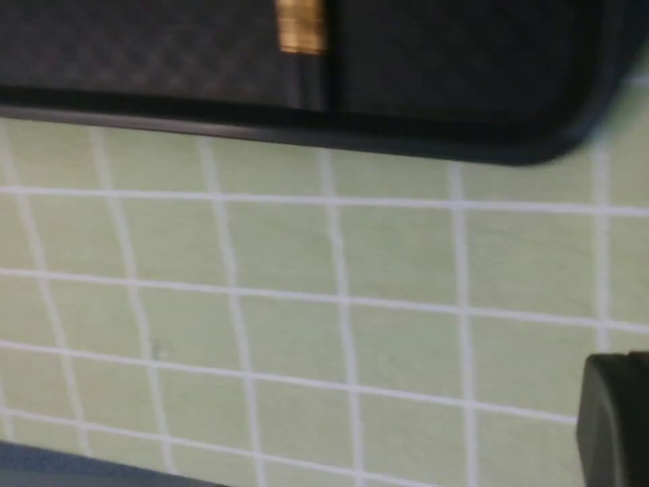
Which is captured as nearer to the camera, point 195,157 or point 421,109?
point 421,109

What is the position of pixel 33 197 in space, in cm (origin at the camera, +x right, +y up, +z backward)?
(-13.4, 2.1, -30.0)

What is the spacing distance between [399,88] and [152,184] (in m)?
0.117

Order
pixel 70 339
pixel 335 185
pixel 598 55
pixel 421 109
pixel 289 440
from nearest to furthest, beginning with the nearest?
1. pixel 598 55
2. pixel 421 109
3. pixel 335 185
4. pixel 289 440
5. pixel 70 339

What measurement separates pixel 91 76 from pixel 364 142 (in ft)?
0.394

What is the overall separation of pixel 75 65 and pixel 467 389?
20.8cm

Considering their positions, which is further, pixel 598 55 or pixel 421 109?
pixel 421 109

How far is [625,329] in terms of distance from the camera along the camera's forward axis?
0.696 feet

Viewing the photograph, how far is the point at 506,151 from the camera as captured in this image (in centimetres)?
20.6

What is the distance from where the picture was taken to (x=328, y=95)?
22.9cm

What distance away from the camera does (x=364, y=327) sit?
253mm

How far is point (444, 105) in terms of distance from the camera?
0.215 metres

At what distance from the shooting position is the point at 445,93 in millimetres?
213

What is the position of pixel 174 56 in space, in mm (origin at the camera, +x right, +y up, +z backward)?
(-58, 73, -247)

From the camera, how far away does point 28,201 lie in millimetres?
302

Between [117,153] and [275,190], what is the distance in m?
0.074

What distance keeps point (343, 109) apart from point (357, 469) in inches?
6.27

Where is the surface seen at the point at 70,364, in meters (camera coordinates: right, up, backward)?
(-0.128, -0.062, -0.325)

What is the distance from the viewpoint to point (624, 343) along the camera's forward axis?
21.3 cm

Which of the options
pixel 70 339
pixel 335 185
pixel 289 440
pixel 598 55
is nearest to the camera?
pixel 598 55

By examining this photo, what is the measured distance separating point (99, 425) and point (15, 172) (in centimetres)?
13.4

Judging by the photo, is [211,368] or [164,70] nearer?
[164,70]

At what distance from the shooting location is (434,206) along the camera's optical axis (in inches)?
8.93
